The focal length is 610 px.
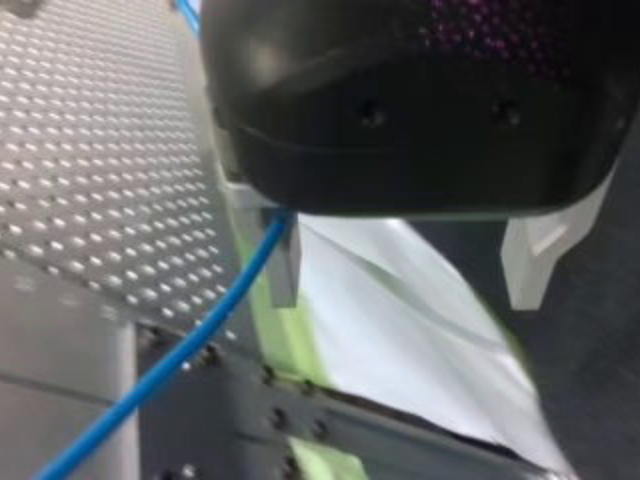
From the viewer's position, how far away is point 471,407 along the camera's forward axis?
0.515 metres

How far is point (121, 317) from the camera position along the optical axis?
30.7 cm

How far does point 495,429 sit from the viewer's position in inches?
20.34

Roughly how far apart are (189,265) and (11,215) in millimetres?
104

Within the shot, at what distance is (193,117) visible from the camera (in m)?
0.574

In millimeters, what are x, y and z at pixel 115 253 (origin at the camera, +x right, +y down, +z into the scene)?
(-112, 7, 342)

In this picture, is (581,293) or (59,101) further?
(581,293)

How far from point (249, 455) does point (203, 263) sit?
0.142 m

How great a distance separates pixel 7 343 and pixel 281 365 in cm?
15.5

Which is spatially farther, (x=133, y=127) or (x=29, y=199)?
(x=133, y=127)

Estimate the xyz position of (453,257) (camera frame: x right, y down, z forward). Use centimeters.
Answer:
(18.8, 2.4, 84.8)

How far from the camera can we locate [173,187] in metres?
0.444

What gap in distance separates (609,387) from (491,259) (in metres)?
0.276

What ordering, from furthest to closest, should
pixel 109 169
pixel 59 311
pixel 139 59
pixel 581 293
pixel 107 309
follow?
pixel 581 293
pixel 139 59
pixel 109 169
pixel 107 309
pixel 59 311

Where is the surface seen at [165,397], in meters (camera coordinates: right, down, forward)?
(-0.070, 0.071, 0.279)

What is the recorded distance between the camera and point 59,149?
1.263 feet

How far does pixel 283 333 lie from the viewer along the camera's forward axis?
39.4 cm

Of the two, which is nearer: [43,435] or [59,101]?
[43,435]

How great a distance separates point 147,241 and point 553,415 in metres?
0.436

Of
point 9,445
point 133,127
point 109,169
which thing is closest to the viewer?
point 9,445

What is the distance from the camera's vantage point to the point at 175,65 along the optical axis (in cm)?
65.5

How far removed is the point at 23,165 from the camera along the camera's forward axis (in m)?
0.351
